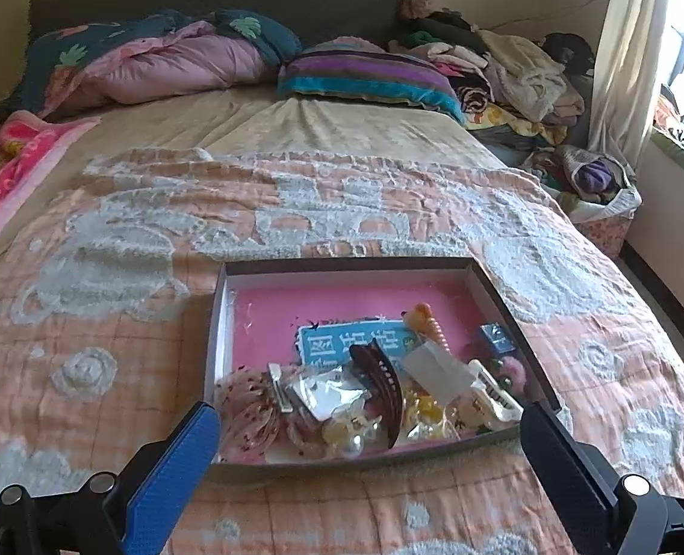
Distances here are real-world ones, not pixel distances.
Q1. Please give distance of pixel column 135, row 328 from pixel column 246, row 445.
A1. Approx. 19.1 cm

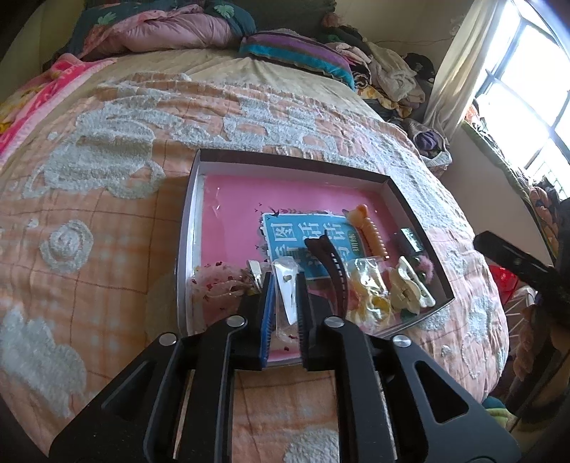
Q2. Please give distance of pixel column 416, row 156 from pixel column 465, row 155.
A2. Approx. 120.6 cm

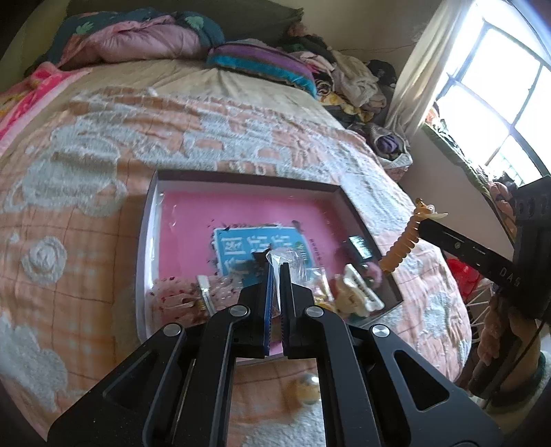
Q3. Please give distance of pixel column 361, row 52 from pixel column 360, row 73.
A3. Approx. 55.7 cm

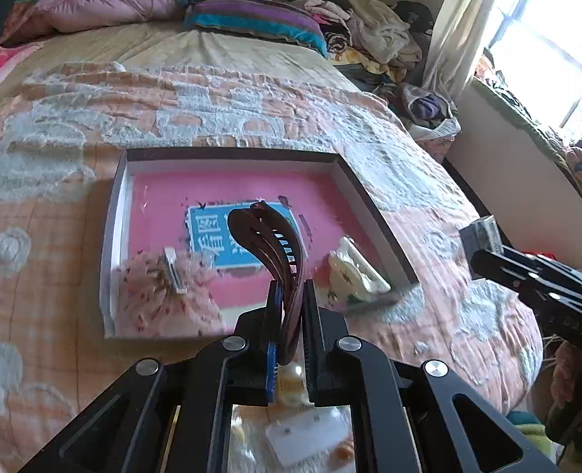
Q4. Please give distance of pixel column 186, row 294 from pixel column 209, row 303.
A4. Approx. 2.1 cm

